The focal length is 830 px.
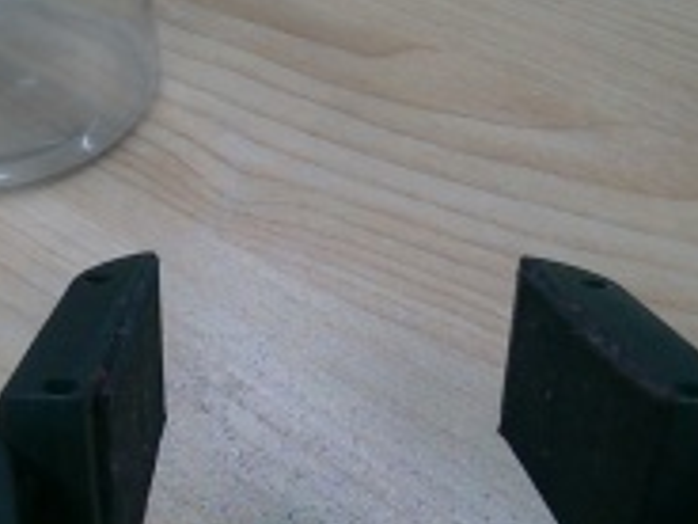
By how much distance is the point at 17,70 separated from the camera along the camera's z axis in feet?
0.49

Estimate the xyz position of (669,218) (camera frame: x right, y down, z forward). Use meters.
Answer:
(0.068, -0.009, 0.183)

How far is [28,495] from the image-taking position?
0.07 meters

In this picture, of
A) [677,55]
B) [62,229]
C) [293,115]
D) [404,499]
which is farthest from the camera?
[677,55]

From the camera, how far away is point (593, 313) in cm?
9.0

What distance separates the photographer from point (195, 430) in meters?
0.14

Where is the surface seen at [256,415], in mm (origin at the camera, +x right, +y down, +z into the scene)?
(-16, 27, 141)

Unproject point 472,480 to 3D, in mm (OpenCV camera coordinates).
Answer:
(20, 36, 137)

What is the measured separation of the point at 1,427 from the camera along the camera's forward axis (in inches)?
2.69

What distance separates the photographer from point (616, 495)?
0.08 m

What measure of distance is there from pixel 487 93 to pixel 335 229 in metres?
0.06

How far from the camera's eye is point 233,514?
0.13 meters

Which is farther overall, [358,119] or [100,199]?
[358,119]

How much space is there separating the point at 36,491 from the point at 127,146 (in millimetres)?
125

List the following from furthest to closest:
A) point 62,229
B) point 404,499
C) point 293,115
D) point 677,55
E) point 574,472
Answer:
point 677,55
point 293,115
point 62,229
point 404,499
point 574,472

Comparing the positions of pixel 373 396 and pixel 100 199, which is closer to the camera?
pixel 373 396

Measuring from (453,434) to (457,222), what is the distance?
5.1 cm

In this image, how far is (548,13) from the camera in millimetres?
233

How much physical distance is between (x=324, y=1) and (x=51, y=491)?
184 millimetres

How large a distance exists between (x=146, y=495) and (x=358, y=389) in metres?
0.06

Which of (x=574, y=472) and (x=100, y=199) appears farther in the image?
(x=100, y=199)

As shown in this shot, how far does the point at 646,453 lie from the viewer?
75 millimetres

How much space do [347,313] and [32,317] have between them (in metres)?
0.06
